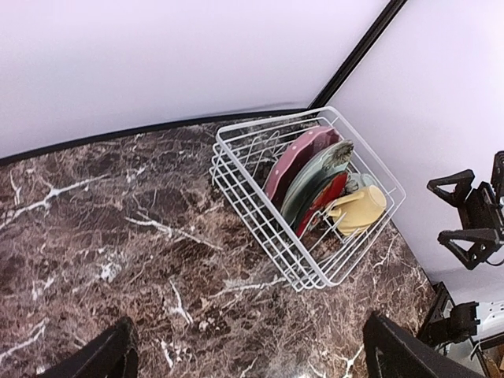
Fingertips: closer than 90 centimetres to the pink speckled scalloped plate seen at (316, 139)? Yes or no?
Yes.
